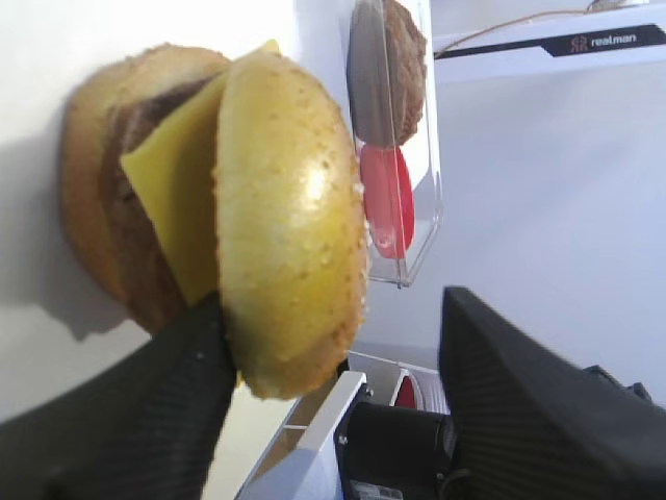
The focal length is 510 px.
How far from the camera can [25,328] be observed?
14.3cm

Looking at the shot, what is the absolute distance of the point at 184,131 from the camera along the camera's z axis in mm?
137

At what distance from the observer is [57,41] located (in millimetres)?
149

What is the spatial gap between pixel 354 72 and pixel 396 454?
33.1cm

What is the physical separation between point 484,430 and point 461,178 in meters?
1.846

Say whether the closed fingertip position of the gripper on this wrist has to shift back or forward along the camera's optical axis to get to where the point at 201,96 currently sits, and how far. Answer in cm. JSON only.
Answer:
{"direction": "forward", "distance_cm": 2.2}

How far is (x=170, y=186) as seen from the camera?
0.134 meters

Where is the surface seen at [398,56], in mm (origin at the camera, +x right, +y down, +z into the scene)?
(35, -94, 285)

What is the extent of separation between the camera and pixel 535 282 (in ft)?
6.190

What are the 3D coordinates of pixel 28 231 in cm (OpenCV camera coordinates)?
(-8.5, 0.2, 14.3)

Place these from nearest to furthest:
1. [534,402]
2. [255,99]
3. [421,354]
[534,402], [255,99], [421,354]

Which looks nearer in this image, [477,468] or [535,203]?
[477,468]

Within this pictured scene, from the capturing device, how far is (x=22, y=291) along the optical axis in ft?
0.465

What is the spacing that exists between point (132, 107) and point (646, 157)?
183.7 centimetres

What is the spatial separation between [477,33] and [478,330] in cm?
111.5

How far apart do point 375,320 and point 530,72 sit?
1378mm

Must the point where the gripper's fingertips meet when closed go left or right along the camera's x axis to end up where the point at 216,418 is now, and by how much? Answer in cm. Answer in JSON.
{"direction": "left", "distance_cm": 2.5}

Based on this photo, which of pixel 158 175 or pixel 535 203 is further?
pixel 535 203

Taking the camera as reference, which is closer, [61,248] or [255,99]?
[255,99]

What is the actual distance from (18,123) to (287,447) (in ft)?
1.217

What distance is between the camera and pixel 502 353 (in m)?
0.087

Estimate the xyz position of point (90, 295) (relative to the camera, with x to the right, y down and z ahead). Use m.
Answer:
(-0.077, 0.022, 0.163)

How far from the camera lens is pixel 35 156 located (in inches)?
5.70

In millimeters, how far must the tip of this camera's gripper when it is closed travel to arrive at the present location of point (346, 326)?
5

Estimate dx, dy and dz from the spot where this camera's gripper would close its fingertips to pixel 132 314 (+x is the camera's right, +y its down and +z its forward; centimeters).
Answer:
(-5.7, -0.4, 2.0)

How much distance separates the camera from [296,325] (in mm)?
112

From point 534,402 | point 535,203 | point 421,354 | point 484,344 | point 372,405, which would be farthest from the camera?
point 421,354
